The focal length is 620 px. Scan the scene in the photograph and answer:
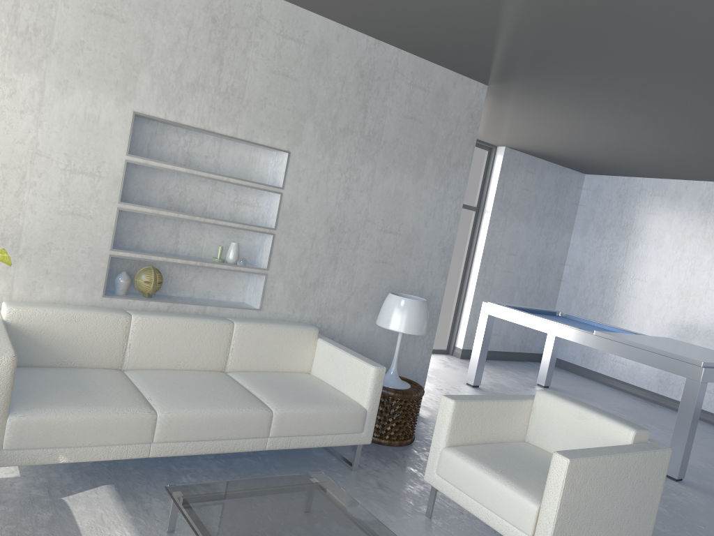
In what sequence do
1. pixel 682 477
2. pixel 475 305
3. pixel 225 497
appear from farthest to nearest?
pixel 475 305, pixel 682 477, pixel 225 497

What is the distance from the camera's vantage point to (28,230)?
119 inches

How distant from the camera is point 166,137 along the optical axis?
3.53 metres

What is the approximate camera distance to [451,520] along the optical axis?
3025 millimetres

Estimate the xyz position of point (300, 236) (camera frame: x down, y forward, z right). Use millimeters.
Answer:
(-195, 3881, -357)

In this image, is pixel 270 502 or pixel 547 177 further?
pixel 547 177

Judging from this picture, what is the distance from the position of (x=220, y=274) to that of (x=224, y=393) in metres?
1.00

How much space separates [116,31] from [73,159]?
0.68 metres

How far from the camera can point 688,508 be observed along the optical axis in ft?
12.6

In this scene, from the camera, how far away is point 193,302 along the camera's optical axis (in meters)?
3.62

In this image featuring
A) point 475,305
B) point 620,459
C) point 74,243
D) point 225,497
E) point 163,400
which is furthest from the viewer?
point 475,305

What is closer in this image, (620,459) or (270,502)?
(270,502)

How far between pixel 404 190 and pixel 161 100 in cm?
174

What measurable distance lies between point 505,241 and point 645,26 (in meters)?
4.50

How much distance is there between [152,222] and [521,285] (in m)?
5.20

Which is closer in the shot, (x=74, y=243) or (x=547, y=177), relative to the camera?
(x=74, y=243)

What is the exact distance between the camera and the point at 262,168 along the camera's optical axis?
3.89 meters

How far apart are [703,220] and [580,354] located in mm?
2119

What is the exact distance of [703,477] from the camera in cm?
451

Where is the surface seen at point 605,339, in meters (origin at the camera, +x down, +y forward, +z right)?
(0.56, 4.85, 1.95)

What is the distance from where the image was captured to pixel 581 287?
25.7 ft

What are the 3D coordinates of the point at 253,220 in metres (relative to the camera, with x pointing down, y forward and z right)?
(-0.30, 3.92, -0.66)

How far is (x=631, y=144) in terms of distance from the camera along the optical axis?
221 inches
